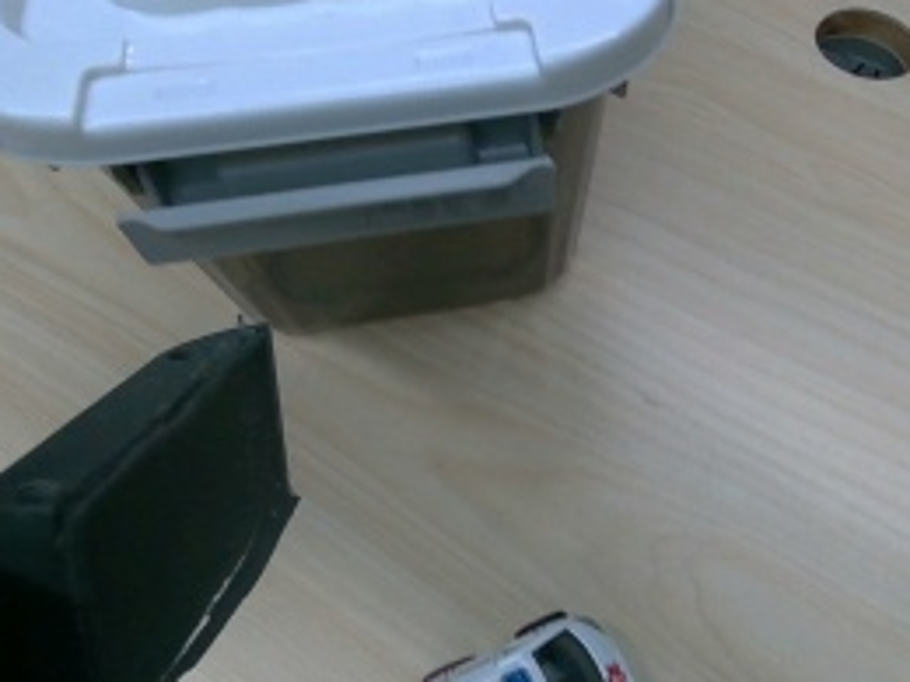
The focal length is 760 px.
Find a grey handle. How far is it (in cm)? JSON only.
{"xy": [302, 218], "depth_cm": 16.3}
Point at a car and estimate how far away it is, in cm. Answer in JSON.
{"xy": [554, 676], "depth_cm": 18.8}
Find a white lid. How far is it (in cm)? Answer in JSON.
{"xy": [148, 29], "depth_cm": 17.4}
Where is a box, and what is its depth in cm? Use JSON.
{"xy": [327, 75], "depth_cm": 16.0}
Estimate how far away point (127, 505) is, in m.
0.06
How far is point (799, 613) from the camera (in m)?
0.23
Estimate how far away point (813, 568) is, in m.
0.23
